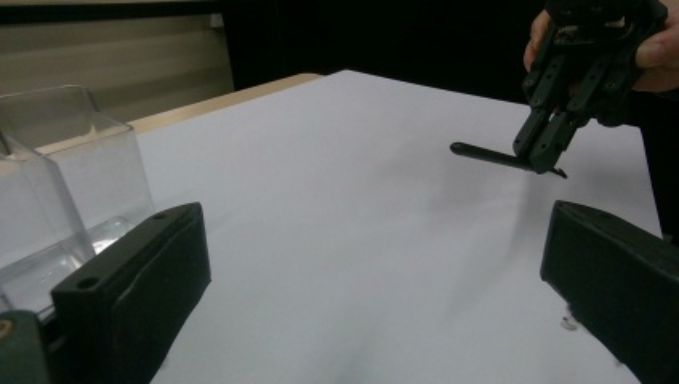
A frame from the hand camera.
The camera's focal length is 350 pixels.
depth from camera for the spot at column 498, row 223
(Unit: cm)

29.5 cm.

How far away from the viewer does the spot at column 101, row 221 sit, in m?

0.201 m.

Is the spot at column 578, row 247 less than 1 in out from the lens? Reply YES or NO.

NO.

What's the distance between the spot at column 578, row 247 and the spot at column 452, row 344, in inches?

5.4 in.

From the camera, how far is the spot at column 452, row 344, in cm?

19.2 cm.

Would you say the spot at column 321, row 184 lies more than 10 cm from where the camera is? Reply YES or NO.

YES.

